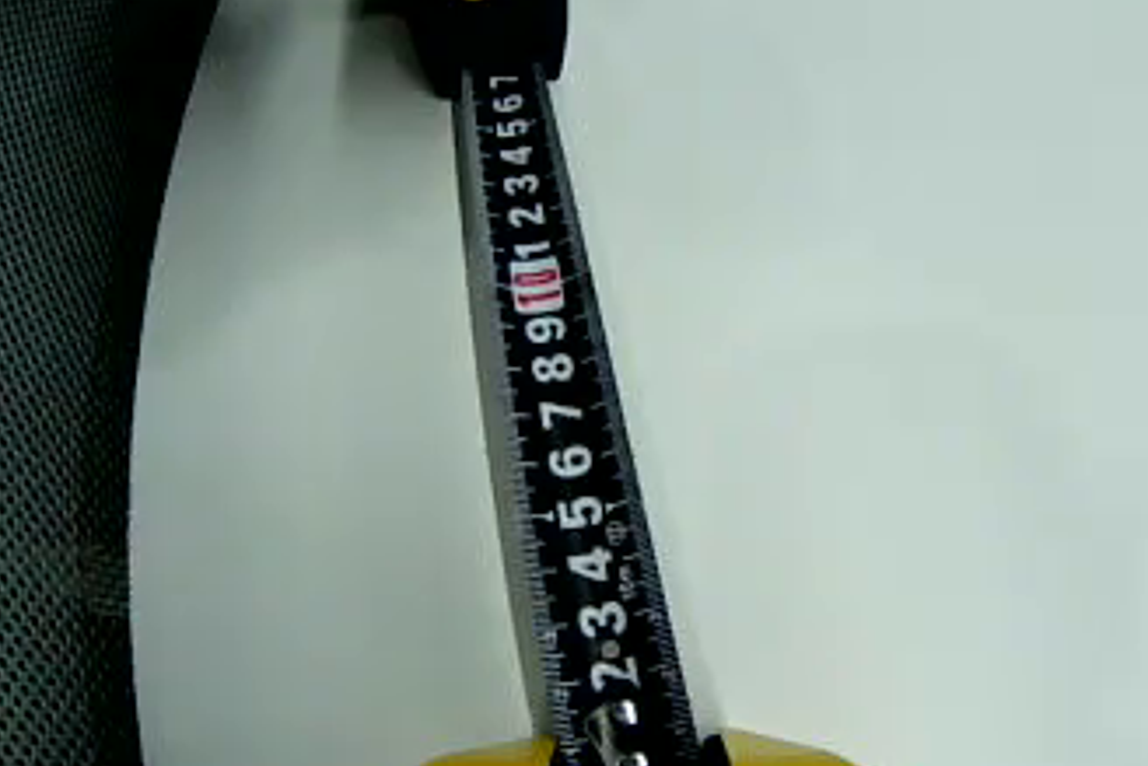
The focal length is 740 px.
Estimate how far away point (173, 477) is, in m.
0.150
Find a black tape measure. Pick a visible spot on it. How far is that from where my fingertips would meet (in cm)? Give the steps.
Where the fingertips would meet: at (637, 730), depth ≈ 12.5 cm
Black tape measure: at (600, 652), depth ≈ 12.3 cm
Forward = object depth − fingertip depth = 12.3 − 12.5 = -0.2 cm
Right of the fingertips ≈ -0.7 cm
Down from the fingertips ≈ -1.7 cm
Straight-line distance = √(forward² + right² + down²) = √((-0.2)² + (-0.7)² + (-1.7)²) = 1.8 cm
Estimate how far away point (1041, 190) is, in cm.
17.7
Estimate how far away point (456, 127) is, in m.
0.188
